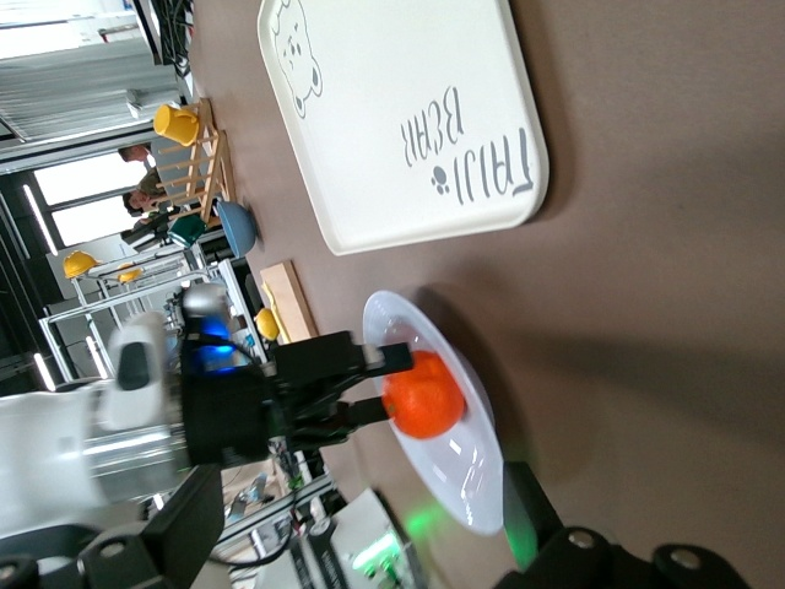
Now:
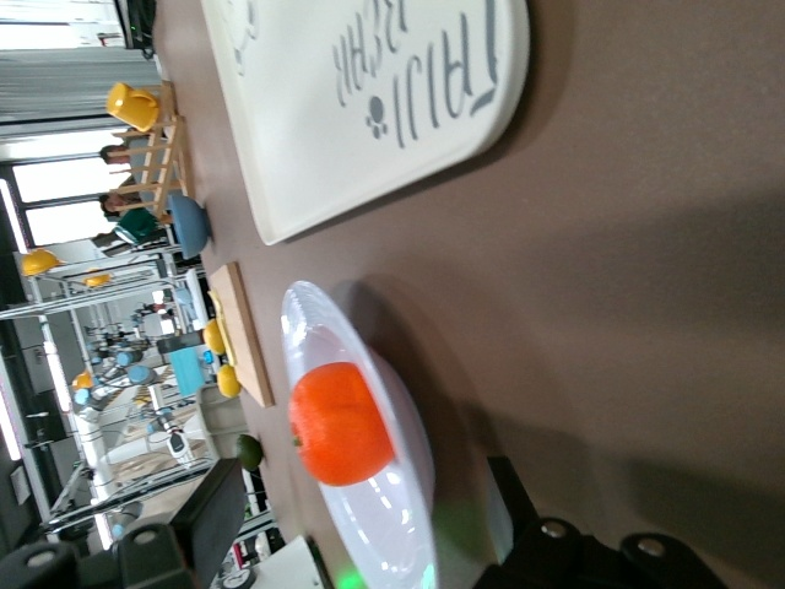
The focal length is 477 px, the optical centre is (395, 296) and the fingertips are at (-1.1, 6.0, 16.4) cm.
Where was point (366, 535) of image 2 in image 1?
[444, 474]
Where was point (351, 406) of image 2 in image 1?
[430, 379]
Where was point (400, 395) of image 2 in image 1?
[468, 370]
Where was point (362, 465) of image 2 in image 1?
[443, 421]
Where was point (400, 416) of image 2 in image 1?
[471, 385]
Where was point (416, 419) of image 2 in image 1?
[480, 386]
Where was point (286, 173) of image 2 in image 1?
[353, 202]
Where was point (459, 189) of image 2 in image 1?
[506, 235]
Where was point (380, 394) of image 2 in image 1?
[457, 370]
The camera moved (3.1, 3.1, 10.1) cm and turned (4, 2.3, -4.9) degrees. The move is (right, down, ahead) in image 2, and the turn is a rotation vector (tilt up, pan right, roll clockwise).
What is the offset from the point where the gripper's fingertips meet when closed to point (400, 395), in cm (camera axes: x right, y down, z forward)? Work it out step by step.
Same point in image 1: (468, 370)
Lens distortion: small
Without the rotation = (468, 370) rotated by (-4, -2.3, 4.9) degrees = (441, 409)
Parallax in x = 441 - 400 = 41 px
Pixels from centre = 441 - 395 = 46 px
Depth = (focal length * move right - pixels from centre * move ahead) / parallax = (477 * 3.1 - 46 * 10.1) / 41 = (1478.7 - 464.6) / 41 = 1014.1 / 41 = 24.7 cm
Right of the camera = (x - centre x) * depth / focal length = (400 - 395) * 24.7 / 477 = 0.3 cm
Down from the camera = (y - centre y) * depth / focal length = (395 - 296) * 24.7 / 477 = 5.1 cm
Offset = (right, down, depth) - fingertips = (0.3, 5.1, 24.7) - (-1.1, 6.0, 16.4) = (1.4, -0.9, 8.3) cm
Between the fingers? no
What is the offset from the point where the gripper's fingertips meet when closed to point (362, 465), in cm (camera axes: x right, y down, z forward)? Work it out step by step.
Same point in image 1: (443, 421)
Lens distortion: small
Without the rotation = (443, 421) rotated by (-4, -2.3, 4.9) degrees = (412, 460)
Parallax in x = 412 - 362 = 50 px
Pixels from centre = 412 - 395 = 17 px
Depth = (focal length * move right - pixels from centre * move ahead) / parallax = (477 * 3.1 - 17 * 10.1) / 50 = (1478.7 - 171.7) / 50 = 1307 / 50 = 26.1 cm
Right of the camera = (x - centre x) * depth / focal length = (362 - 395) * 26.1 / 477 = -1.8 cm
Down from the camera = (y - centre y) * depth / focal length = (465 - 296) * 26.1 / 477 = 9.2 cm
Offset = (right, down, depth) - fingertips = (-1.8, 9.2, 26.1) - (-1.1, 6.0, 16.4) = (-0.7, 3.2, 9.7) cm
Between the fingers? no
